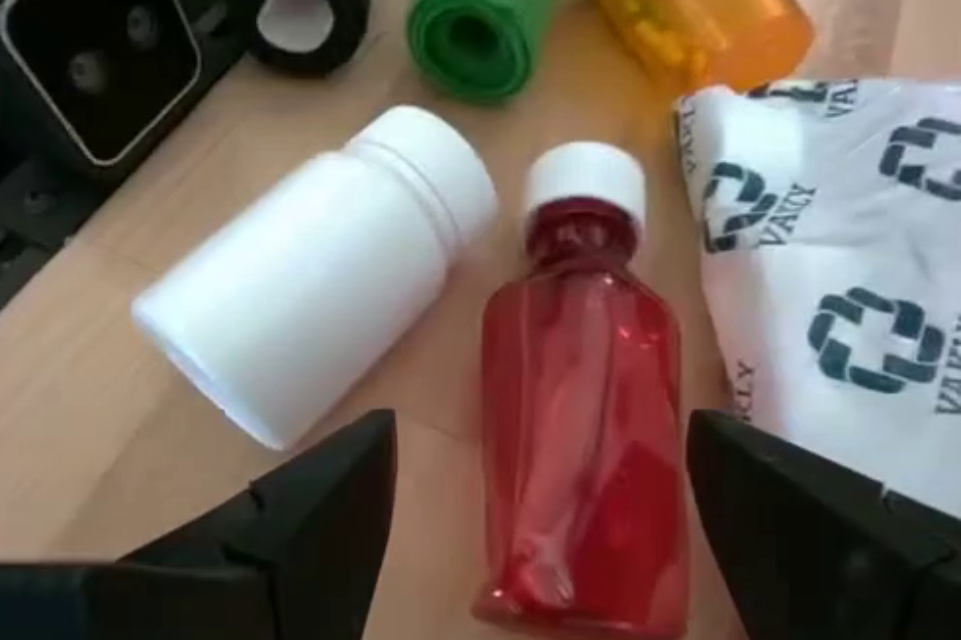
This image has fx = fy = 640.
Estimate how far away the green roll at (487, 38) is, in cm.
16.8
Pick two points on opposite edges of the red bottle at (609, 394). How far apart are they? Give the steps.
Actual size ≈ 3.8 cm
Opposite edges: (480, 391), (679, 396)
Size in the image = √((679 − 480)² + (396 − 391)²) = 199 px
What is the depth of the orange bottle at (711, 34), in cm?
17.8
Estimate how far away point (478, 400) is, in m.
0.142
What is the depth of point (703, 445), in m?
0.099
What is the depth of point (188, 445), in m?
0.130
